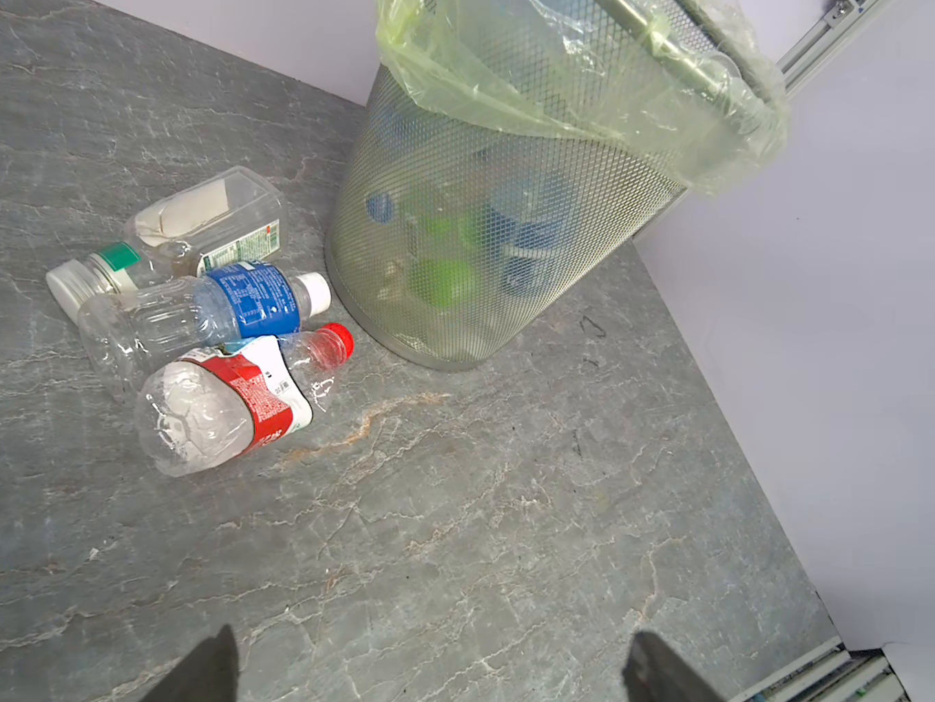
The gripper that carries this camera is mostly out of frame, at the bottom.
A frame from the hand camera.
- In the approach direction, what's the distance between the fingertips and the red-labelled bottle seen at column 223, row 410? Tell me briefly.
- 0.161 meters from the fingertips.
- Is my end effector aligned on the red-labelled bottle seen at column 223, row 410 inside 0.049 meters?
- No
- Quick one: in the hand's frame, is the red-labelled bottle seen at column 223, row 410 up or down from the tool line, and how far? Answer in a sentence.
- Move 0.029 meters down.
